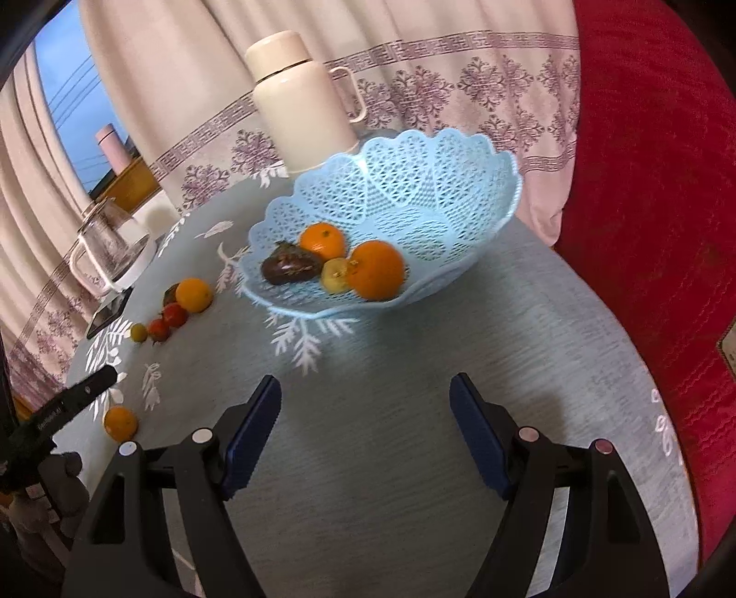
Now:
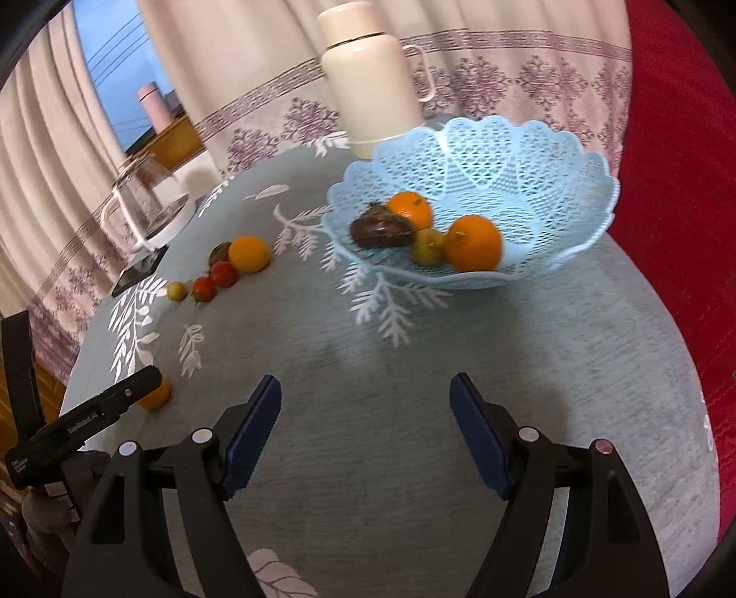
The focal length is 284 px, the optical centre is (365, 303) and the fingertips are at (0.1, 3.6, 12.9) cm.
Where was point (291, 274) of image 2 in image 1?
[229, 311]
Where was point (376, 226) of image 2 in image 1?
[280, 265]
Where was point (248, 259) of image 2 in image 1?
[192, 300]
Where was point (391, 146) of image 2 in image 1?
[312, 176]
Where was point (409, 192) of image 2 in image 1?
[322, 224]
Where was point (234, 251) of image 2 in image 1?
[180, 293]
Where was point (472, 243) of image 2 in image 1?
[369, 269]
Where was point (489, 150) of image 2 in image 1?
[406, 165]
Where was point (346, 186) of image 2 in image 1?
[267, 224]
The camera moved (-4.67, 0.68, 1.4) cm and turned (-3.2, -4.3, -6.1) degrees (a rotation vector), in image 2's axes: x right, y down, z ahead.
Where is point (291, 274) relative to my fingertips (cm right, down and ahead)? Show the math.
Same point in image 1: (229, 311)
Lens distortion: too large to triangulate
Depth ≈ 24.6 cm
Right of the camera = (x − centre x) × depth / focal length = (291 − 365) × 24.6 / 284 = -6.4 cm
Down from the camera = (y − centre y) × depth / focal length = (274 − 303) × 24.6 / 284 = -2.5 cm
Offset = (right, down, depth) − fingertips = (-6.4, -2.5, 24.6) − (0.1, 3.6, 12.9) = (-6.5, -6.1, 11.7) cm
Between the fingers? no
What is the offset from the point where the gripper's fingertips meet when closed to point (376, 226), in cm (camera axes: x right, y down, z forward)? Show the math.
Same point in image 1: (280, 265)
Lens distortion: small
Without the rotation = (280, 265) rotated by (3.2, 4.3, 6.1) degrees = (307, 242)
Parallax in x = 307 − 376 = -69 px
Pixels from centre = 307 − 365 = -58 px
Depth = (focal length × move right − pixels from centre × move ahead) / parallax = (284 × (-4.67) − (-58) × 1.4) / (-69) = (-1326.28 − (-81.2)) / (-69) = -1245.08 / (-69) = 18.0 cm
Right of the camera ≈ 0.8 cm
Down from the camera ≈ -5.1 cm
Offset = (right, down, depth) − fingertips = (0.8, -5.1, 18.0) − (0.1, 3.6, 12.9) = (0.7, -8.7, 5.1) cm
Between the fingers? no
